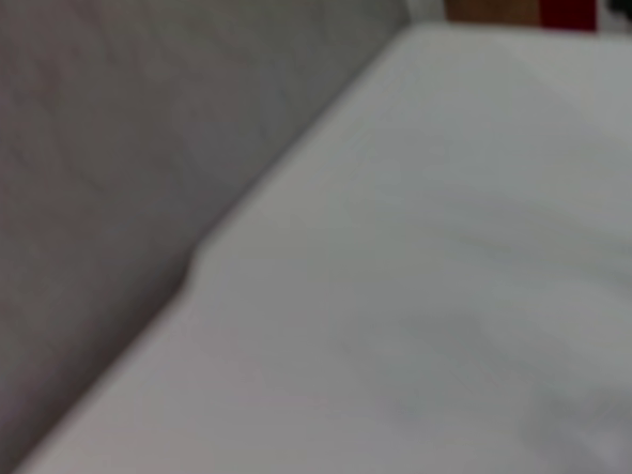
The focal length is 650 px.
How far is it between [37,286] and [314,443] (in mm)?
224

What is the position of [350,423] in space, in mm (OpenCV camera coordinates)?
(22, 121, 424)

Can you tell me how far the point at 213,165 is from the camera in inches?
21.91

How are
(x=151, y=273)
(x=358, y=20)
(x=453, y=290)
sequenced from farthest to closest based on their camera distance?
(x=358, y=20) > (x=151, y=273) > (x=453, y=290)

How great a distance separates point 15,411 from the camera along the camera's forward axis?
0.481 m

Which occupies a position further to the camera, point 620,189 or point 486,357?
point 620,189

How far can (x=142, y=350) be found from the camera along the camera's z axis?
1.700 feet

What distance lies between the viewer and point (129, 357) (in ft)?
1.692

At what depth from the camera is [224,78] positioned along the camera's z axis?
538 millimetres

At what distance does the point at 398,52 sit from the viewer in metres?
0.707

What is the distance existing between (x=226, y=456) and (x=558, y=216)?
29.6cm

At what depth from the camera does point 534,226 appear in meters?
0.494

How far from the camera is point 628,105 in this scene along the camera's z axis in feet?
1.817

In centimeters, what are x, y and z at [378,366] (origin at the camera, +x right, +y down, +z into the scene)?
(4.3, 8.9, 44.9)

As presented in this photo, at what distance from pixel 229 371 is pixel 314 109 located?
0.919 feet

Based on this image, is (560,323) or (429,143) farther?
(429,143)

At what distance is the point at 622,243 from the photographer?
0.461 metres

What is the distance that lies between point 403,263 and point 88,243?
9.40 inches

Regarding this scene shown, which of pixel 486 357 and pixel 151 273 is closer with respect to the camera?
pixel 486 357

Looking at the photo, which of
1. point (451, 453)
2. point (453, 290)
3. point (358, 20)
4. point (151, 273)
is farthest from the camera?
point (358, 20)

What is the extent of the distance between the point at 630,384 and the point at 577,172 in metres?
0.187

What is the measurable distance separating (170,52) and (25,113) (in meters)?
0.121

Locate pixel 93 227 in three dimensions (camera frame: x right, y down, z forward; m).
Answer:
(-0.165, -0.007, 0.482)
